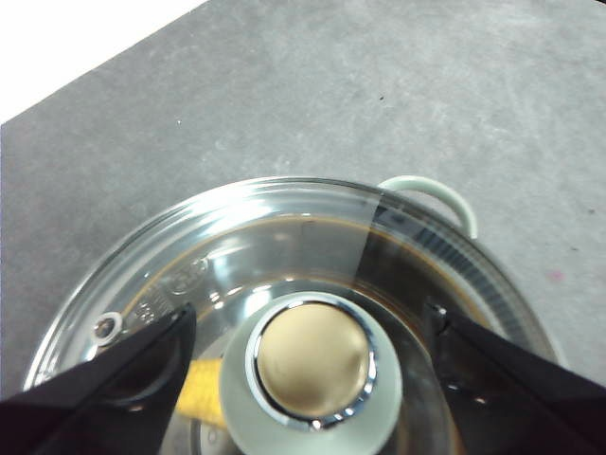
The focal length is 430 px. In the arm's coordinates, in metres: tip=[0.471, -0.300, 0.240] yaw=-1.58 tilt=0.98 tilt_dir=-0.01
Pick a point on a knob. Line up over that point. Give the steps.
Knob: pixel (312, 354)
Where the gripper would land: (310, 342)
Error right in the picture ~ 0.001 m
Error up in the picture ~ -0.005 m
Picture right, in the arm's axes = (cos(yaw), sin(yaw)) = (cos(-1.58), sin(-1.58)) = (-0.009, -1.000)
Picture up, in the arm's axes = (-sin(yaw), cos(yaw)) = (1.000, -0.009)
Move = error right * picture right + error up * picture up = 0.001 * (-0.009, -1.000) + (-0.005) * (1.000, -0.009) = (-0.005, -0.001) m
New position = tip + move = (0.471, -0.300) + (-0.005, -0.001) = (0.466, -0.301) m
Distance to move = sqrt((-0.005)**2 + (-0.001)**2) = 0.005 m
Lined up before the move (within 0.02 m)? 0.005 < 0.02, so yes
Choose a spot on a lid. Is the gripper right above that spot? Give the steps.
Lid: pixel (284, 228)
Where the gripper would land: (310, 342)
Error right in the picture ~ -0.015 m
Error up in the picture ~ 0.096 m
Picture right, in the arm's axes = (cos(yaw), sin(yaw)) = (cos(-1.58), sin(-1.58)) = (-0.009, -1.000)
Picture up, in the arm's axes = (-sin(yaw), cos(yaw)) = (1.000, -0.009)
Move = error right * picture right + error up * picture up = -0.015 * (-0.009, -1.000) + 0.096 * (1.000, -0.009) = (0.096, 0.014) m
New position = tip + move = (0.471, -0.300) + (0.096, 0.014) = (0.567, -0.286) m
Distance to move = sqrt(0.096**2 + 0.014**2) = 0.097 m
Lined up (within 0.02 m)? 0.097 >= 0.02, so no
